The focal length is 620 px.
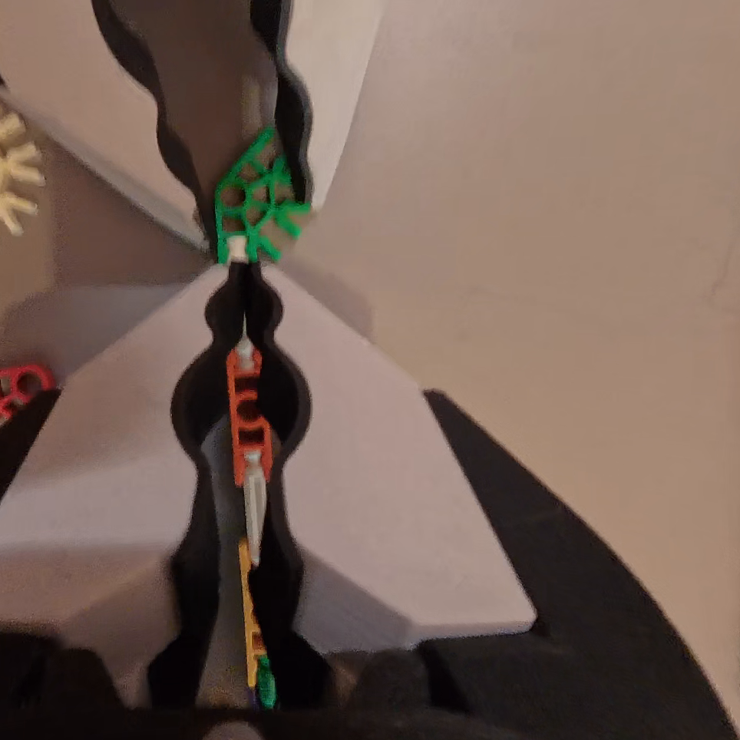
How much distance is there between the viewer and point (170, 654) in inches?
6.32

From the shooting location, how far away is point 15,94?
89mm

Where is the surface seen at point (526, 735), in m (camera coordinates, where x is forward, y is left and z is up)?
(0.061, -0.013, -0.032)

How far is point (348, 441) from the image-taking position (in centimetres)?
8.8

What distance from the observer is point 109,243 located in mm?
145

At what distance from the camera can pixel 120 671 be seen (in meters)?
0.07

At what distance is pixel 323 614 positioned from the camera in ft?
0.24

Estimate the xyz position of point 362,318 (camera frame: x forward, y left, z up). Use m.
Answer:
(0.163, 0.004, 0.014)

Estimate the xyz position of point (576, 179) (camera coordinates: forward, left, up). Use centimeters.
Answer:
(17.1, -4.9, 5.0)

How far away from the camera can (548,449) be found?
17.9cm

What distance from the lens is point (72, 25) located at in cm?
8.5

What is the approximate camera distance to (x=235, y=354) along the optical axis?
153 mm
